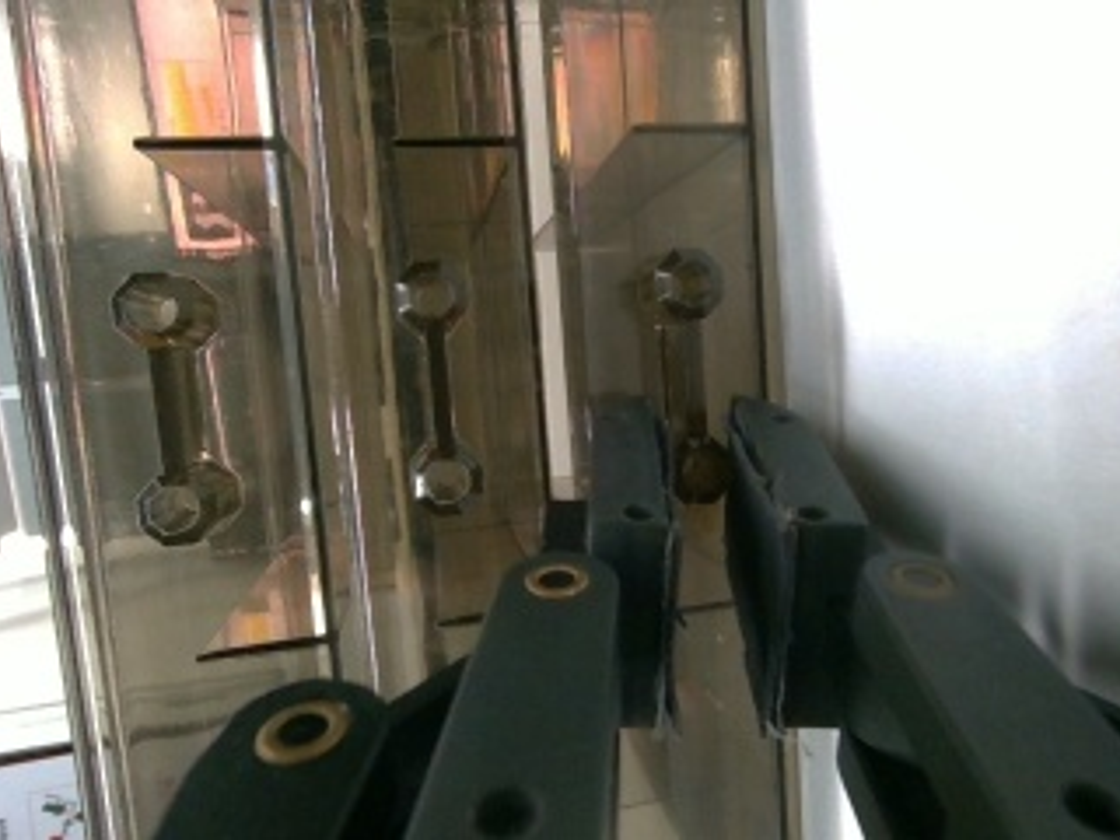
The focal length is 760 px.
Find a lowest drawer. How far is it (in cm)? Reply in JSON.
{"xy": [677, 372], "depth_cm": 9.9}
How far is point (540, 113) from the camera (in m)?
0.10
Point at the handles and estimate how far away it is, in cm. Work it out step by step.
Pixel: (173, 400)
Opposite edges: (160, 274), (196, 541)
Span in pixels = √((196 - 160)² + (541 - 274)²) = 269 px
Actual span ≈ 3.0 cm
Distance from the camera = focal length × actual span / span in pixels = 760 × 3.0 / 269 = 8.5 cm
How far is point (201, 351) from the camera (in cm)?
8.7
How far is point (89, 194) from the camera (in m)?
0.08
